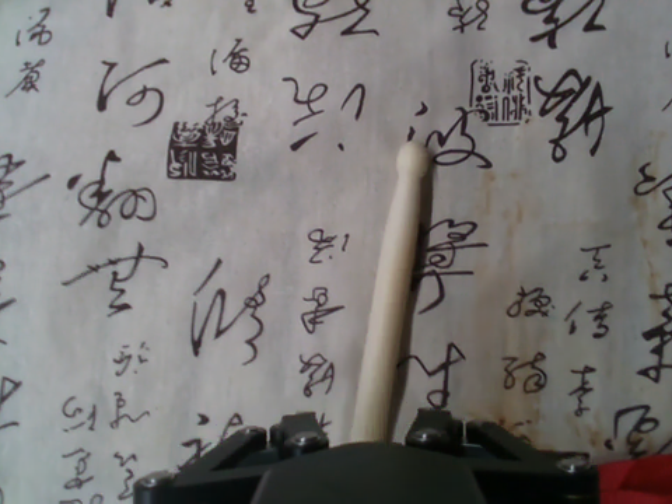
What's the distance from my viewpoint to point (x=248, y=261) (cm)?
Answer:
29.3 centimetres
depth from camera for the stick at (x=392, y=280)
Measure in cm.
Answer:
28.3 centimetres
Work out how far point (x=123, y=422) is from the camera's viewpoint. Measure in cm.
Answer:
29.2 centimetres
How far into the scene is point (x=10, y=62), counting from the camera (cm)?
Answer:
31.0 centimetres
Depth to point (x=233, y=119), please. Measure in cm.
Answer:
29.7 centimetres
